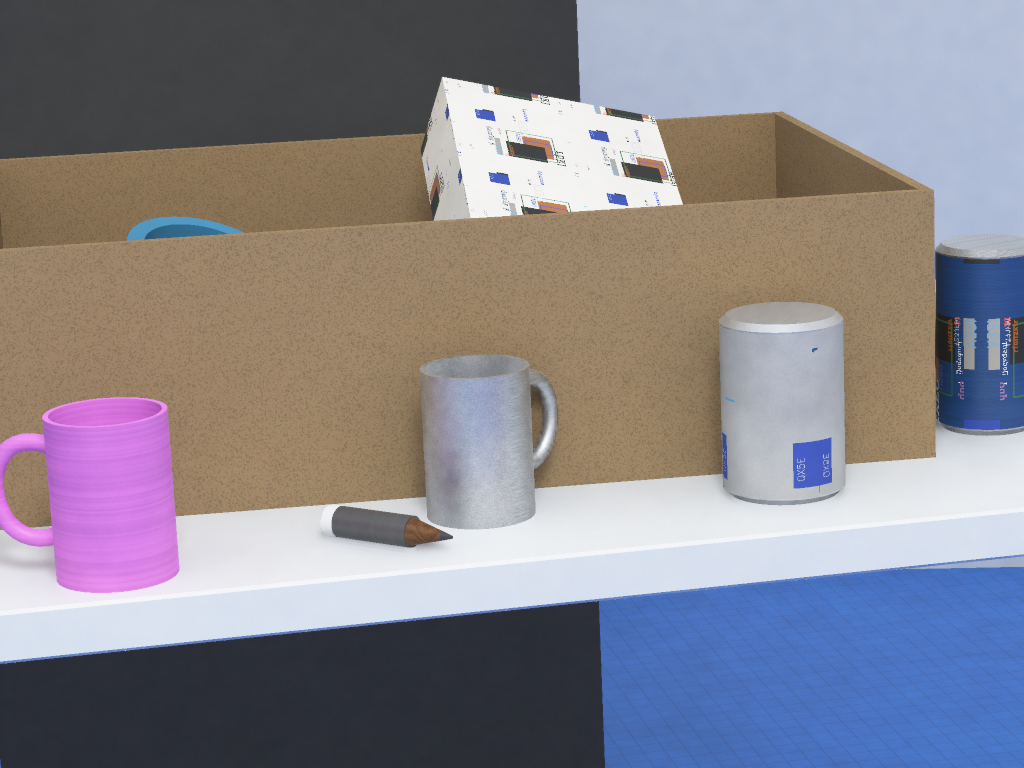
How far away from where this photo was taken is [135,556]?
1438 millimetres

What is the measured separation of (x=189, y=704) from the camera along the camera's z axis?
3.227m

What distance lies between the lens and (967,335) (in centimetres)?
167.1

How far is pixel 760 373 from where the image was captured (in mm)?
1531

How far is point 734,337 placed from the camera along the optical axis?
60.52 inches

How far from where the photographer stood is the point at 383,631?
3257 mm

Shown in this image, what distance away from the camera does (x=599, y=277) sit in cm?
158.6

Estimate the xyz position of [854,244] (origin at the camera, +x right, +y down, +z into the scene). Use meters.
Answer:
(0.211, -0.086, 1.602)

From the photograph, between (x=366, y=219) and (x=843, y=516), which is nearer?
(x=843, y=516)

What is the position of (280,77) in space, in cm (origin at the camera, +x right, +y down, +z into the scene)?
(-27.4, -36.3, 308.1)

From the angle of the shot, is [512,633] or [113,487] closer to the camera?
[113,487]

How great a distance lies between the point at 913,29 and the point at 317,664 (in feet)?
4.807

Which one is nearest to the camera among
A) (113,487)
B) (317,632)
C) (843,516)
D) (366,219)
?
(113,487)

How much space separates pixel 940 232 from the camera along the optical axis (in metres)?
4.092

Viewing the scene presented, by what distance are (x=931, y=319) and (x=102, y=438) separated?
52.9 cm

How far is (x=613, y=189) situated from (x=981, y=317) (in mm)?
270

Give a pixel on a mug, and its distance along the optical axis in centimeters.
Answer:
[103,494], 142.6 centimeters

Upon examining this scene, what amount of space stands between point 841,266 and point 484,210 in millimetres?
245
